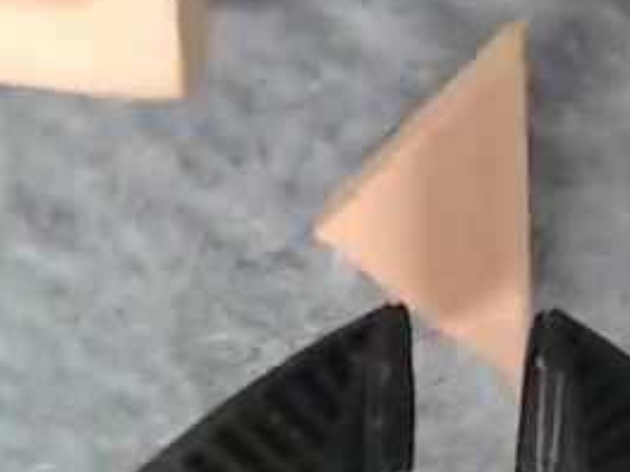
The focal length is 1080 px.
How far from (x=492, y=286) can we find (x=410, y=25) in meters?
0.033

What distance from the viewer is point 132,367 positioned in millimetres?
158

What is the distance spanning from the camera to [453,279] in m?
0.130

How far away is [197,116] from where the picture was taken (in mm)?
132

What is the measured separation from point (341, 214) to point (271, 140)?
0.012m

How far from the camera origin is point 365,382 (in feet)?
0.372

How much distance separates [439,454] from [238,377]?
1.23 inches

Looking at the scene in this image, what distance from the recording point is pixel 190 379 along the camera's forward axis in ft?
0.518

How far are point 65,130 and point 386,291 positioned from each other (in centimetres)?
4.5

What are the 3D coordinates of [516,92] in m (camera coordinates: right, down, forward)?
(0.022, -0.016, 0.117)

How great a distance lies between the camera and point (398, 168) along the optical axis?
124mm

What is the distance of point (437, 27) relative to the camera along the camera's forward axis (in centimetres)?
12.0

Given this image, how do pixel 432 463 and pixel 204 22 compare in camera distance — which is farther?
pixel 432 463

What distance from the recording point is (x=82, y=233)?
14.6 cm

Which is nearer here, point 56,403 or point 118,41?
point 118,41

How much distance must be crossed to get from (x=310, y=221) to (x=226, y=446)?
0.041 metres

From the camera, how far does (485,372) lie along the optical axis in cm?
14.9

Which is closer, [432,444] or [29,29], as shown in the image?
[29,29]

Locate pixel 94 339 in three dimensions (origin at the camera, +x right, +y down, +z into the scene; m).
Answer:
(-0.030, 0.014, 0.156)

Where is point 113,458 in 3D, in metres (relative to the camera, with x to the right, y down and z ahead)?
(-0.029, 0.033, 0.169)

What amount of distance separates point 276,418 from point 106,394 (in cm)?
6.0
